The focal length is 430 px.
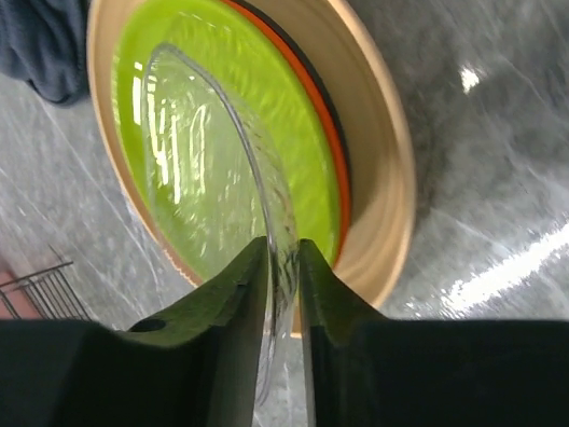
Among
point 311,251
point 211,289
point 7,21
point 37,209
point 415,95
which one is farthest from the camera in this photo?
point 37,209

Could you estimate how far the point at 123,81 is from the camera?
21.0 centimetres

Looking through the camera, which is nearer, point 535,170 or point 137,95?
point 535,170

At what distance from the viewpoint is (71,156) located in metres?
0.374

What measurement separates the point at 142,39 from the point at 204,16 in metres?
0.046

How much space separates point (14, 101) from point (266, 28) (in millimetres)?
365

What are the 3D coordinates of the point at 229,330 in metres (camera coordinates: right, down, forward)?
(-0.010, 0.020, 0.075)

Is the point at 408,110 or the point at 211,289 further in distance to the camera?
the point at 408,110

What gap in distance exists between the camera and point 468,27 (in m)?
0.132

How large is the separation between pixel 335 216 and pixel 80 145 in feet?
0.923

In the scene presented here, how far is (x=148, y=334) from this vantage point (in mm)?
69

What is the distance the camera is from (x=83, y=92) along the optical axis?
302mm

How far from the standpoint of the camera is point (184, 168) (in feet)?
0.647

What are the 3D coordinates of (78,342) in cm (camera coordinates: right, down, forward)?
(-1.6, 1.0, 3.4)

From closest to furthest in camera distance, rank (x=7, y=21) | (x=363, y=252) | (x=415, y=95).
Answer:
(x=415, y=95), (x=363, y=252), (x=7, y=21)

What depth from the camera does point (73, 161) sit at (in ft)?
1.233

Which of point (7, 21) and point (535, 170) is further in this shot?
point (7, 21)

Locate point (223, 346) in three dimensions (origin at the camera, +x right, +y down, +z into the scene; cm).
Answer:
(-1.0, 2.1, 7.0)

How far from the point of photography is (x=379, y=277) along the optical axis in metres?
0.175

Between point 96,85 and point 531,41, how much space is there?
215 mm

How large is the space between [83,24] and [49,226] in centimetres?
31.4

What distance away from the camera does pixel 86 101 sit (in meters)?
0.314

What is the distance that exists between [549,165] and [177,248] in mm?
179
